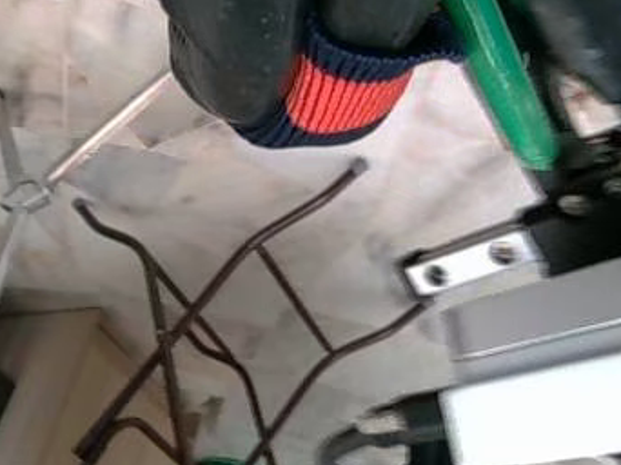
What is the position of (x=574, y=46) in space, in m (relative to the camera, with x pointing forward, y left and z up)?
(0.189, -0.067, 0.048)

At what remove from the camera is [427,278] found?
197 mm

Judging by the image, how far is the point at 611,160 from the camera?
18.6 centimetres

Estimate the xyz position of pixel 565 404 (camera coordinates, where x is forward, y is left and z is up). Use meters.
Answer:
(0.125, -0.041, -0.028)

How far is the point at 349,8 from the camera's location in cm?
6.7

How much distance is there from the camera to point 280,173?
1310 millimetres

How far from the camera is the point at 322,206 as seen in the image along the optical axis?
54.70 inches

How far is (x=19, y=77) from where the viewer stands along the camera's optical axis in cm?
121.4

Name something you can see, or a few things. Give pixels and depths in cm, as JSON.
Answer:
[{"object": "red-striped cuff", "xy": [351, 88], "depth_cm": 7.6}]

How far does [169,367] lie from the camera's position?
1185 millimetres

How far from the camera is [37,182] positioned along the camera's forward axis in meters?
1.036

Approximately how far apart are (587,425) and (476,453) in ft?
0.062
